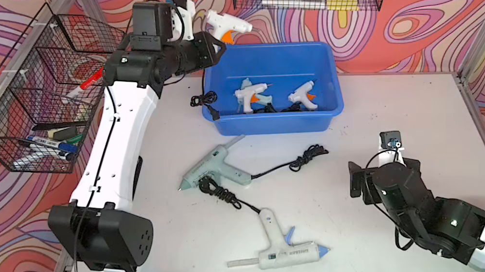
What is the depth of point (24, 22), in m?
0.756
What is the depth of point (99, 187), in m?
0.448
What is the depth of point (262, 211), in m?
0.902
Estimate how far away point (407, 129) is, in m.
1.103
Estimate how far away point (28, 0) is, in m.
0.791
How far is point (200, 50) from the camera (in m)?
0.671
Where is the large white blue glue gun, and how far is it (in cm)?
(279, 251), 81.5 cm
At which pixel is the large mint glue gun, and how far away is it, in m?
(216, 163), 0.980 m
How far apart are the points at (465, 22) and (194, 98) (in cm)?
87.1
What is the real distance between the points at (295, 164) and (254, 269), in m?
0.293
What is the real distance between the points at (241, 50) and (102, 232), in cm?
80.3
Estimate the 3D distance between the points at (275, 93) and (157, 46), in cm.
60.7
